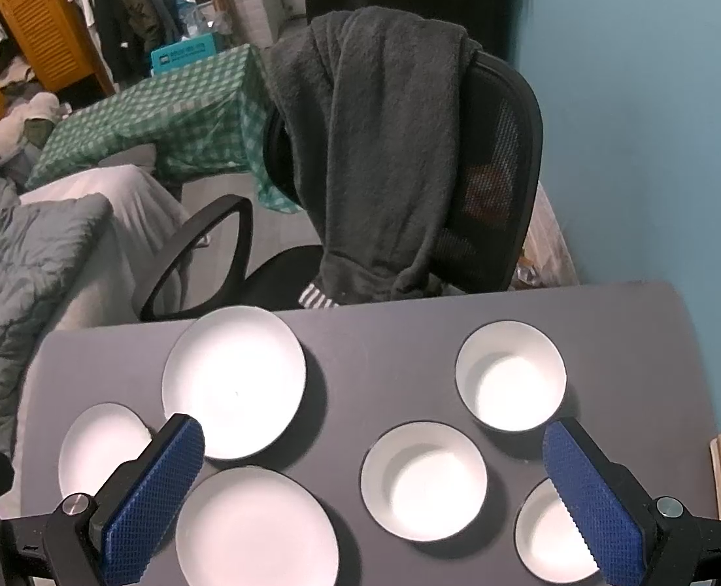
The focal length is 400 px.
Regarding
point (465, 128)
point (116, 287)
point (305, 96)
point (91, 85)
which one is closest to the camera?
point (465, 128)

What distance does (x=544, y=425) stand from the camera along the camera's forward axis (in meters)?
0.37

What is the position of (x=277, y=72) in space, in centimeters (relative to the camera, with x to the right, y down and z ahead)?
(-11.6, -30.4, 48.7)

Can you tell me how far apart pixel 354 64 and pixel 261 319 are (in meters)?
0.33

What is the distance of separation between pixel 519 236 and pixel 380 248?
0.26m

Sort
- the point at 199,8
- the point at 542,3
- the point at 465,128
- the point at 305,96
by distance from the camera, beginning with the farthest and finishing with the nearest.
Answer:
the point at 199,8
the point at 542,3
the point at 305,96
the point at 465,128

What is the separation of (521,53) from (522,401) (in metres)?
0.84

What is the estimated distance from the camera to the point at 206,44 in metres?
1.55

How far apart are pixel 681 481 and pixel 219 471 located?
522 mm

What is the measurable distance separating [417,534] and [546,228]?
78.0cm

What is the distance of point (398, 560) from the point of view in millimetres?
326

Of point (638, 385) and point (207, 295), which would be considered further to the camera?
point (207, 295)

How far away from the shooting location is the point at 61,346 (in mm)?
486

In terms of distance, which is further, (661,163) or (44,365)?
(44,365)

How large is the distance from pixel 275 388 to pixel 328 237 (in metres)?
0.35

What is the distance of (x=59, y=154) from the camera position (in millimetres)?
1345

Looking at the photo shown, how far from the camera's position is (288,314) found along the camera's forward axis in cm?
47.0

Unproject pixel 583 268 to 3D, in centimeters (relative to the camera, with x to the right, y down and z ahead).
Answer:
(44.6, -5.2, 72.0)

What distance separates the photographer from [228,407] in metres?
0.42

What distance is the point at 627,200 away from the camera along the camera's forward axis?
1.706ft

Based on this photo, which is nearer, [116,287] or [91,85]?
[116,287]

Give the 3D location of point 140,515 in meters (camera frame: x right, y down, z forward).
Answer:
(-0.049, 0.048, 0.069)

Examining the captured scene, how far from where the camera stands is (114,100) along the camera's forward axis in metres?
1.47
